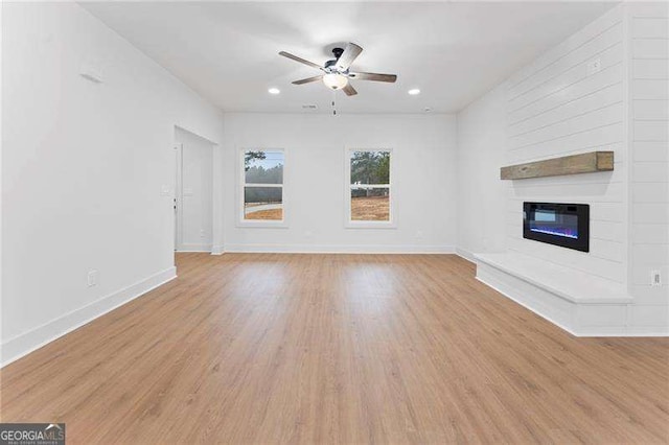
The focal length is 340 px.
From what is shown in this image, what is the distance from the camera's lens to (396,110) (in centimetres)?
653

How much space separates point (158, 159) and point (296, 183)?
3043mm

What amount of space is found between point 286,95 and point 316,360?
454cm

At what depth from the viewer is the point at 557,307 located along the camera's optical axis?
117 inches

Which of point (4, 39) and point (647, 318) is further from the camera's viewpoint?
point (647, 318)

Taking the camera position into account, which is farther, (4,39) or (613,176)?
(613,176)

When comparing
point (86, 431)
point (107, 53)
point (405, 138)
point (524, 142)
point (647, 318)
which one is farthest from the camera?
point (405, 138)

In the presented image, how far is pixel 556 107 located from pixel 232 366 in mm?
4046

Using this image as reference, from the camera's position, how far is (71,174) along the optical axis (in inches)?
112

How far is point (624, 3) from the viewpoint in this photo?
9.20 feet

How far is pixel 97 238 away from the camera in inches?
126

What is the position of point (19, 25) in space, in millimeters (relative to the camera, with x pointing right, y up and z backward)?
(-2185, 1366, -2355)

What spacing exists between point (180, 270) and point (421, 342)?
407 cm

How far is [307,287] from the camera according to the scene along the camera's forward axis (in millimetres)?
4199

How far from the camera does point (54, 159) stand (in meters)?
2.67

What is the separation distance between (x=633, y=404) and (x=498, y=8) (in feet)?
10.1

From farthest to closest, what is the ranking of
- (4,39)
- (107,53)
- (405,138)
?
(405,138) → (107,53) → (4,39)

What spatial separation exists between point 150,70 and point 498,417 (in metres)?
4.74

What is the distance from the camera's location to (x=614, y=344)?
2586 mm

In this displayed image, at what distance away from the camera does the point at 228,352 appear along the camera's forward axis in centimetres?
240

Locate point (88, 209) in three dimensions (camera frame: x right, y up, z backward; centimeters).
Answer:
(-222, 12, -307)

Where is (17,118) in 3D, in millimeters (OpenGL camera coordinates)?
(-2185, 716, -2340)

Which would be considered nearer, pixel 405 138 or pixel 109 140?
pixel 109 140
